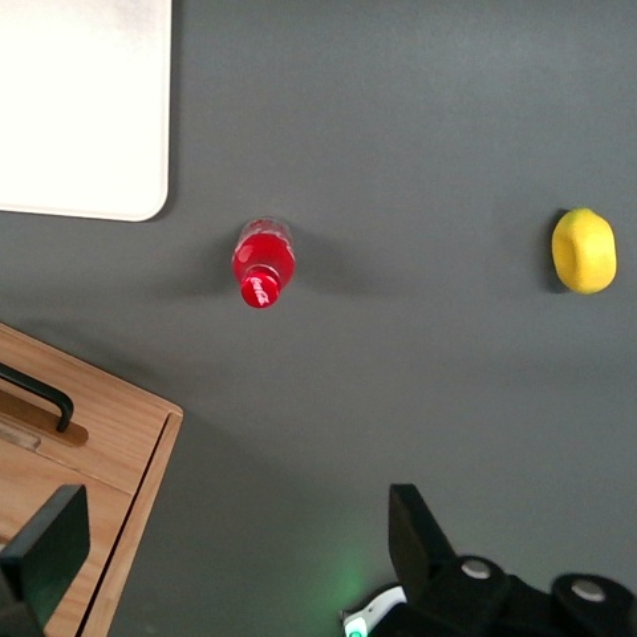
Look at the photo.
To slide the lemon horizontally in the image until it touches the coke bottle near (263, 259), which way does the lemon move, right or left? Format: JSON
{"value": "left"}
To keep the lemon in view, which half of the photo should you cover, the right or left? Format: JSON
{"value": "left"}
